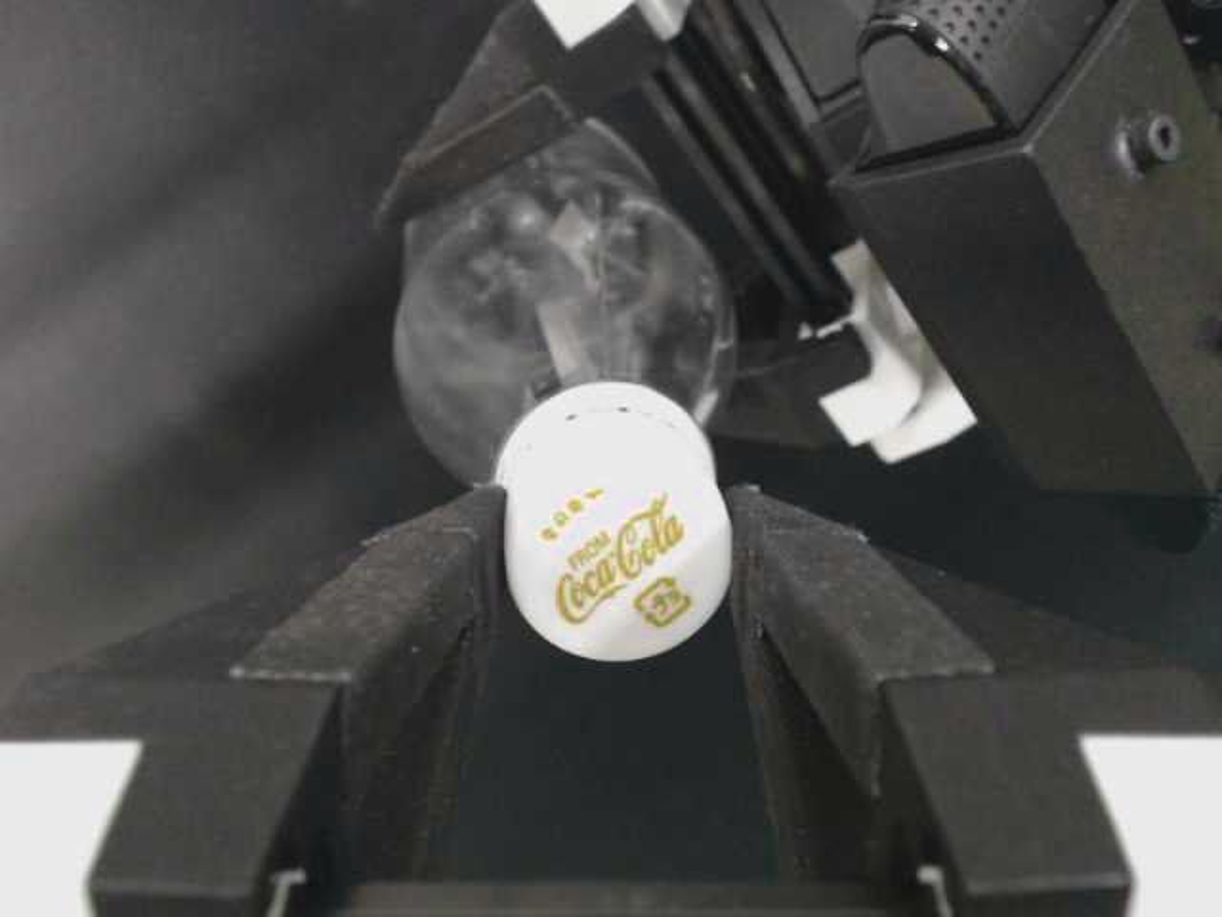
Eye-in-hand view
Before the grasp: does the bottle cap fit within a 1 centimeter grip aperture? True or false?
False
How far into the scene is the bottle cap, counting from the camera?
Around 15.4 centimeters.
